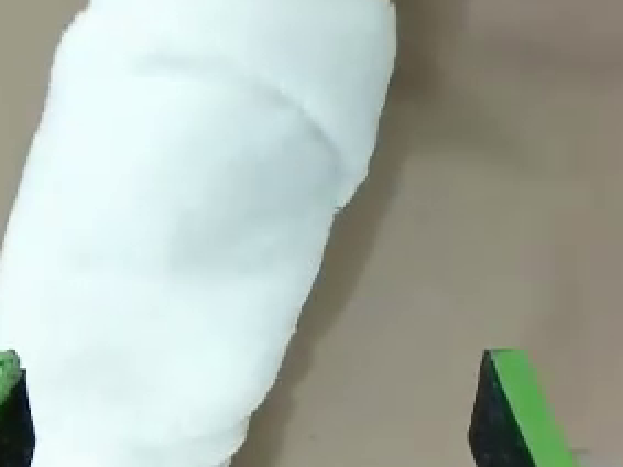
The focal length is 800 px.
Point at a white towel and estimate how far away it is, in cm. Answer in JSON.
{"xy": [172, 313], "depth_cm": 18.4}
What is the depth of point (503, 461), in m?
0.115
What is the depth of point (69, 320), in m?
0.185
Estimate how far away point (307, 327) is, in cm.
24.9
